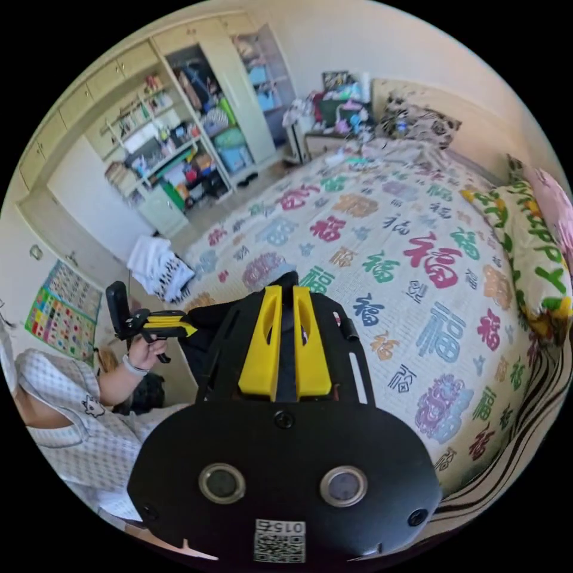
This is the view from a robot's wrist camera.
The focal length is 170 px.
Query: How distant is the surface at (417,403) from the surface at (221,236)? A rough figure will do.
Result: 971 millimetres
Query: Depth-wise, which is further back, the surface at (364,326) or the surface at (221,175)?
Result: the surface at (221,175)
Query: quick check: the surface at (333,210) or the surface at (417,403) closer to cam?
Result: the surface at (417,403)
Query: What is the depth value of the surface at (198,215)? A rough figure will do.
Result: 2040 millimetres
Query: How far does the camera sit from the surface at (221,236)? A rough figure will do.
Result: 771 millimetres
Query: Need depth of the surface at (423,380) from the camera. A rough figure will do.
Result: 294 millimetres
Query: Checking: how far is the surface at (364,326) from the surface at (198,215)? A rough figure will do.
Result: 2455 millimetres
